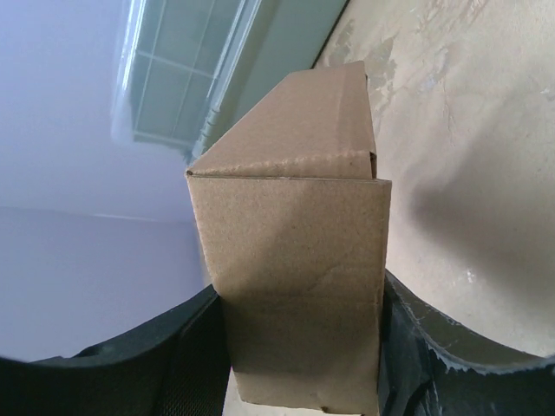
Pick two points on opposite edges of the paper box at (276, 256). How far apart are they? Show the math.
Real size: about 5.1 cm
Endpoints: (210, 272), (387, 231)
Size in the image = sqrt((387 - 210)^2 + (272 - 231)^2) = 182 px
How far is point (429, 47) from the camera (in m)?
0.33
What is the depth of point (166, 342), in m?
0.08
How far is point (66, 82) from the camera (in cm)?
60.2
